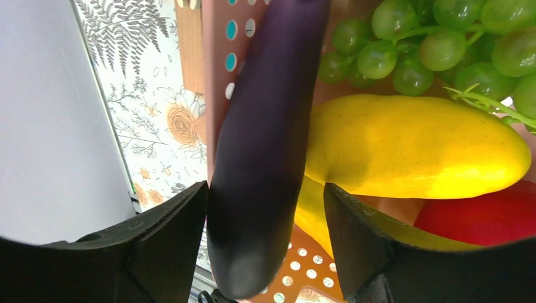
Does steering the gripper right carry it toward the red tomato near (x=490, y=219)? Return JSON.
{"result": true}
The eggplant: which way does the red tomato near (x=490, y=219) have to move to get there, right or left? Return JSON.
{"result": "left"}
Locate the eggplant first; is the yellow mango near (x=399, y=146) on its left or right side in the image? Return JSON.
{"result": "right"}
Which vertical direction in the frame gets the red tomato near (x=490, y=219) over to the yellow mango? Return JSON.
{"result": "up"}
